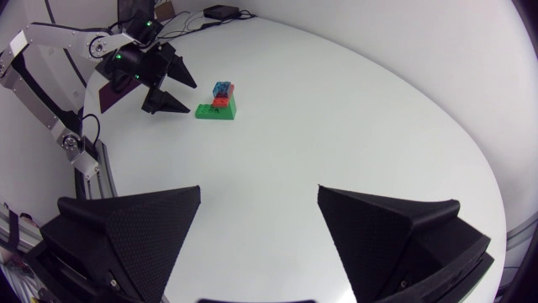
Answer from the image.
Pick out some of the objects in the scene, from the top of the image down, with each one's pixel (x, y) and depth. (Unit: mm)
cardboard box: [166, 11]; 1588 mm
blue toy brick: [221, 89]; 383 mm
green toy brick: [203, 111]; 432 mm

